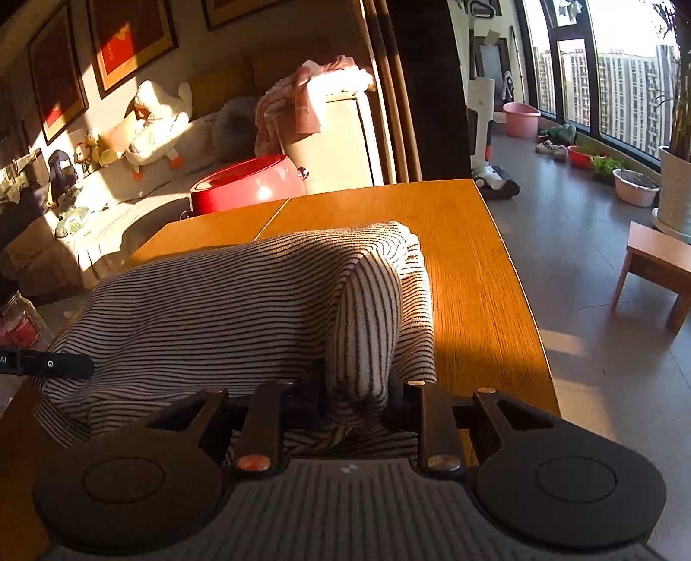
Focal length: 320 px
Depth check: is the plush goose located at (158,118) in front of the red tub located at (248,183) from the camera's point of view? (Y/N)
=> N
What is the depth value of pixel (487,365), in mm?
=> 172 mm
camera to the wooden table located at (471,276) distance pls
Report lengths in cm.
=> 24.0 cm
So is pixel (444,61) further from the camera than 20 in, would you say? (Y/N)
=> Y
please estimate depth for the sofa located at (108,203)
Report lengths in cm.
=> 161.1 cm
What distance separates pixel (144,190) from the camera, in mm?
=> 1548 mm
